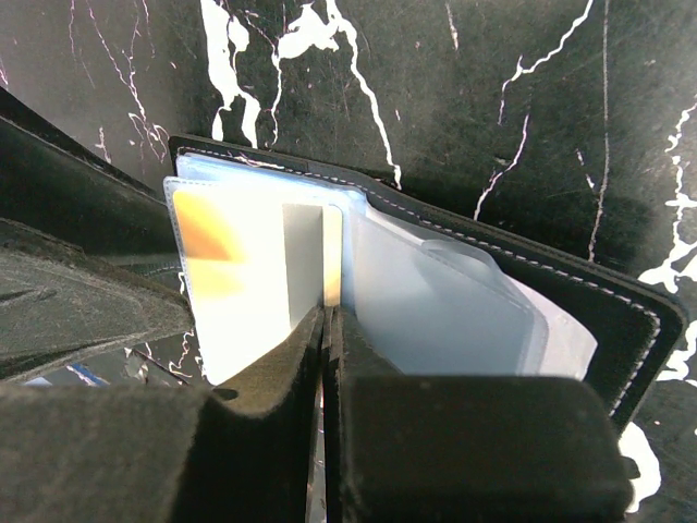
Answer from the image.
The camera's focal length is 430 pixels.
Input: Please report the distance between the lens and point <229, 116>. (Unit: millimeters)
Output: approximately 138 millimeters
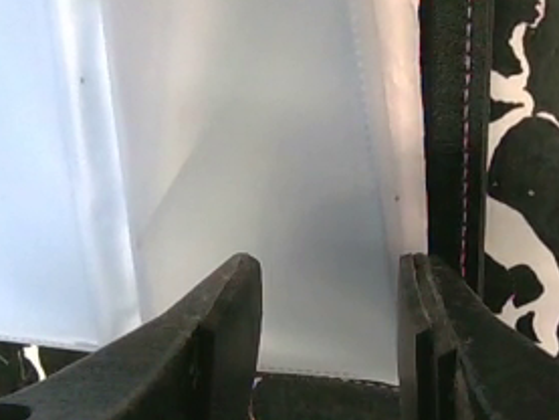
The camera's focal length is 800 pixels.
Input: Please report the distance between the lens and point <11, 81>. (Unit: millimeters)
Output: approximately 171 millimeters
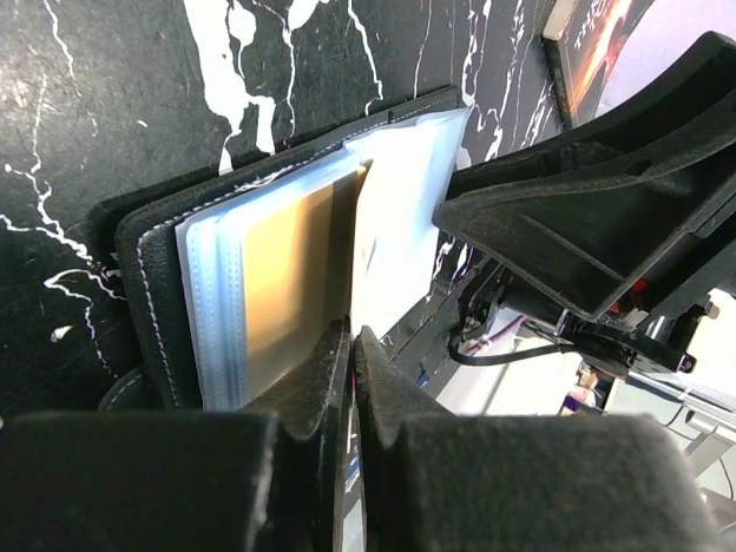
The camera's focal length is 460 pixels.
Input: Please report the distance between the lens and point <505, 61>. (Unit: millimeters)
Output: approximately 233 millimeters
